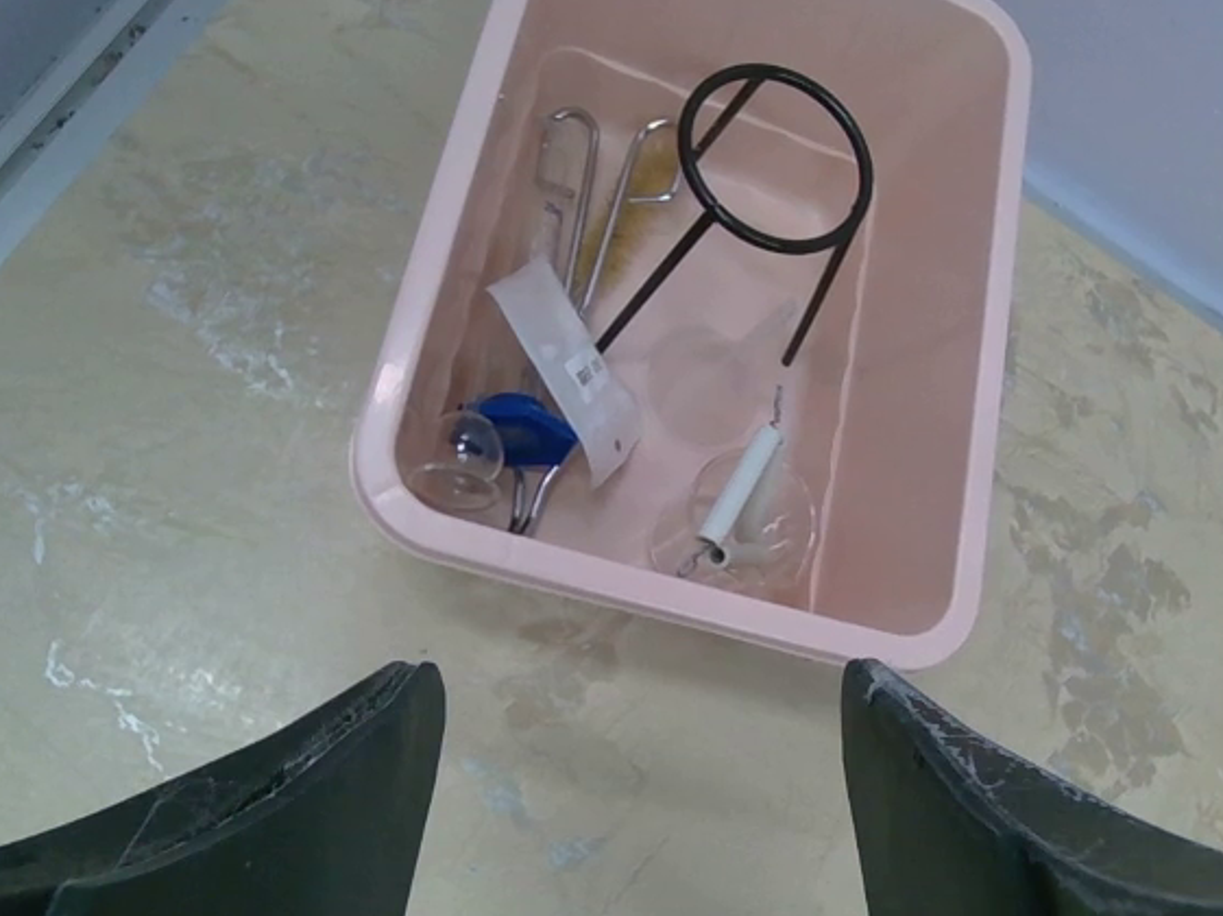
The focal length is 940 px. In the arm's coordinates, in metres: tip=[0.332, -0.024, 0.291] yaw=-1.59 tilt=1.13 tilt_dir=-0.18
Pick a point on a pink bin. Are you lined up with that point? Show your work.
Pink bin: at (914, 55)
Spot straight below the gripper: (461, 746)
Gap right in the image ~ 0.164 m
Gap up in the image ~ 0.296 m
Image right, in the arm's axes = (cos(yaw), sin(yaw)) = (cos(-1.59), sin(-1.59)) = (-0.019, -1.000)
Image up, in the arm's axes = (-sin(yaw), cos(yaw)) = (1.000, -0.019)
Move = gap right * image right + gap up * image up = 0.164 * (-0.019, -1.000) + 0.296 * (1.000, -0.019) = (0.293, -0.170) m
Goal = tip + move = (0.332, -0.024) + (0.293, -0.170) = (0.625, -0.194) m
Distance to move = sqrt(0.293**2 + (-0.170)**2) = 0.339 m
Lined up (within 0.02 m)? 0.339 >= 0.02, so no
